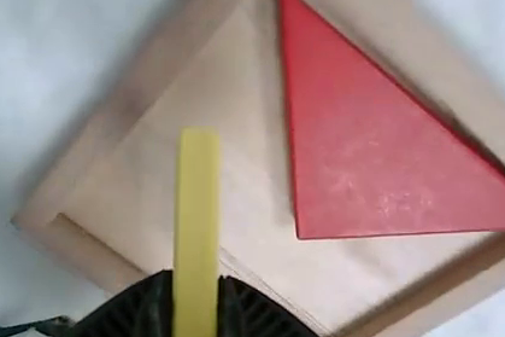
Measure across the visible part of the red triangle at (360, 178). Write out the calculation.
Real size ≈ 4.6 cm
Endpoints: (312, 238), (422, 103)
Size in the image = √((422 - 312)² + (238 - 103)²) = 174 px
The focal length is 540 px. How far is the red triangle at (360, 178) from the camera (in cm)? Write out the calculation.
Depth = focal length · real size / size in the image = 540 · 4.6 / 174 = 14.3 cm
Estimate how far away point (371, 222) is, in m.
0.152
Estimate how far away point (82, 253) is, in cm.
17.2
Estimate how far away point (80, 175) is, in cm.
15.7
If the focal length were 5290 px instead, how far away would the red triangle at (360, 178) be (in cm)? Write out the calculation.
Depth = focal length · real size / size in the image = 5290 · 4.6 / 174 = 139.9 cm
